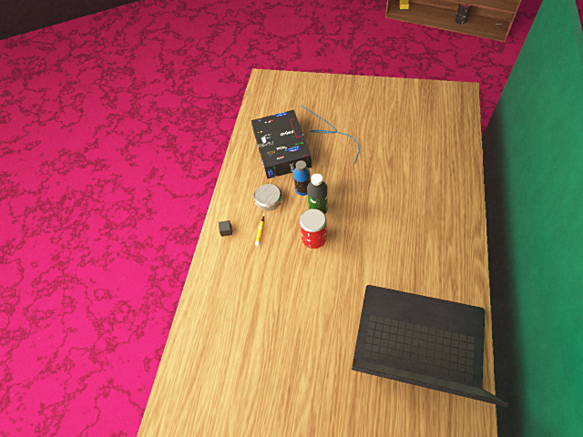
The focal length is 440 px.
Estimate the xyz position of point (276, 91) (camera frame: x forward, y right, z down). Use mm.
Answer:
(1630, -56, -470)

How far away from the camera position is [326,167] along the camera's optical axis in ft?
4.705

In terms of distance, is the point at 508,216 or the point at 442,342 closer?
the point at 442,342

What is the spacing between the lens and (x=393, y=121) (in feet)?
4.967

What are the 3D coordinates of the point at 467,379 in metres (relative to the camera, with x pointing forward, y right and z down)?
(1.064, 0.426, 0.388)

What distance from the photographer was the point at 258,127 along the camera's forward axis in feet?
4.798

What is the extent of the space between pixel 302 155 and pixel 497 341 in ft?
2.737

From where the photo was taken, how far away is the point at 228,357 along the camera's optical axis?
114.6 cm

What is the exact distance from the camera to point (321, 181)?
1218 millimetres

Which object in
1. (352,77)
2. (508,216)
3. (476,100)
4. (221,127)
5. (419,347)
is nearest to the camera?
(419,347)

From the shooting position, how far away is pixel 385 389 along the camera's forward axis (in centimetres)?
107.8

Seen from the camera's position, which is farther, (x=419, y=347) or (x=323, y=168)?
(x=323, y=168)

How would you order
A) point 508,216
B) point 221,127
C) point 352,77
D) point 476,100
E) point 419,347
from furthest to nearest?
point 221,127 > point 352,77 > point 476,100 > point 508,216 > point 419,347

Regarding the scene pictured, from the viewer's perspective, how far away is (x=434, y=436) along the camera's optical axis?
3.341ft

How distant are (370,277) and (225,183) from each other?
55.4cm

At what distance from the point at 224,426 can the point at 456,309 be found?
655 mm

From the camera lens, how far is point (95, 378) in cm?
191.6

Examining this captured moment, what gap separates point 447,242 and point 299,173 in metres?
0.473

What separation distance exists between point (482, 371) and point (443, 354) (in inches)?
3.79

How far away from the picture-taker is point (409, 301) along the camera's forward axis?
3.850 ft

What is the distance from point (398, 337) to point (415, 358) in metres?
0.064

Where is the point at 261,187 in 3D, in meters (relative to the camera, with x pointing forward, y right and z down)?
(1.371, -0.092, -0.098)

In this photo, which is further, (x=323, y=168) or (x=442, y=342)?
(x=323, y=168)
